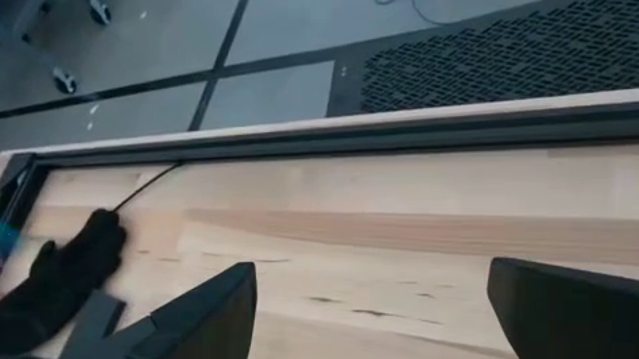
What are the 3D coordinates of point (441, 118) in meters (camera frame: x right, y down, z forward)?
(0.094, -0.047, 0.334)

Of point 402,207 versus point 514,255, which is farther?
point 402,207

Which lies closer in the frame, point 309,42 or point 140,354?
point 140,354

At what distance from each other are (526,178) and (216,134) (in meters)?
0.309

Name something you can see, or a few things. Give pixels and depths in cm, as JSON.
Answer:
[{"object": "black glove", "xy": [50, 285], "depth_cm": 48.0}]

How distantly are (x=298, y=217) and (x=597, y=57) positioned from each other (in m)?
0.497

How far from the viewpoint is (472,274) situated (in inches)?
11.16

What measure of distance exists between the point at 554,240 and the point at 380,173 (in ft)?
0.454

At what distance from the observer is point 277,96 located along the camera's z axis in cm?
179.4

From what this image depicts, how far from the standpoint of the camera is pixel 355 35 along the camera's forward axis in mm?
1744

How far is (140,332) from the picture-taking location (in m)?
0.067

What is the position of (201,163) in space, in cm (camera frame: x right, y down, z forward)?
(-12.8, -1.6, 47.9)

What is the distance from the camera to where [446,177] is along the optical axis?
0.324m

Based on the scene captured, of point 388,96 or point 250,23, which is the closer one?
point 388,96

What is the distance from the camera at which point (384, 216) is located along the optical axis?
33.6 cm

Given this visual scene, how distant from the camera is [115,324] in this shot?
0.433 meters

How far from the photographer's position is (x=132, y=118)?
2226mm

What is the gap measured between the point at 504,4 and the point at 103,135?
1.951 m
